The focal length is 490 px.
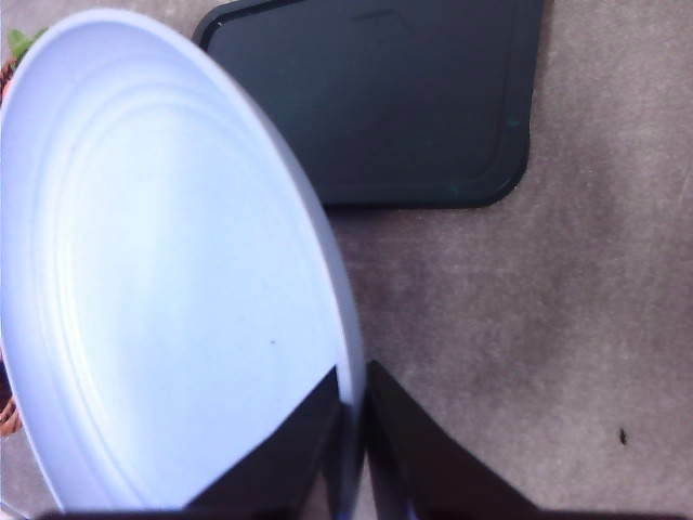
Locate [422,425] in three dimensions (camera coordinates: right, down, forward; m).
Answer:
(0.012, 0.030, 0.090)

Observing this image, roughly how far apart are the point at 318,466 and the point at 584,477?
154 millimetres

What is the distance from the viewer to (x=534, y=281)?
0.215 m

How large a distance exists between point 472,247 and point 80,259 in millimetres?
174

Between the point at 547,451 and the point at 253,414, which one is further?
the point at 547,451

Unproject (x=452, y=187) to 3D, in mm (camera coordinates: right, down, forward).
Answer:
(47, -35, 240)

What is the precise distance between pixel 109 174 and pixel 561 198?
0.611ft

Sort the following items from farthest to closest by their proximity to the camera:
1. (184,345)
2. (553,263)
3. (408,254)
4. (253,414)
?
(408,254) → (553,263) → (184,345) → (253,414)

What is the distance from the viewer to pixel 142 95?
0.512 feet

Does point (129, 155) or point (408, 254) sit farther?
point (408, 254)

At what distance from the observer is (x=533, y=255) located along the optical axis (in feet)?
0.715

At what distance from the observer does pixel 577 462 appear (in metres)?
0.190

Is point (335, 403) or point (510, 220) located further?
point (510, 220)

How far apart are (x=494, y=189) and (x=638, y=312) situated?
0.079 m

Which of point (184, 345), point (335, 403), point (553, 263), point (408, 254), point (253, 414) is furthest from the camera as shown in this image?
point (408, 254)

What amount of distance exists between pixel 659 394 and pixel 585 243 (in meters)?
0.065

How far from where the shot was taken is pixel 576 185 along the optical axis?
0.216 meters

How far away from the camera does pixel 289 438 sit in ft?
0.275

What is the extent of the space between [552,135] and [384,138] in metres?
0.086

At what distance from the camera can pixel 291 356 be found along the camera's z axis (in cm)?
13.9

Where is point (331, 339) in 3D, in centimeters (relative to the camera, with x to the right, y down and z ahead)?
(-0.5, 1.6, 9.8)

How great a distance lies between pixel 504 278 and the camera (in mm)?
222

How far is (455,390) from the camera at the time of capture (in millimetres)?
220
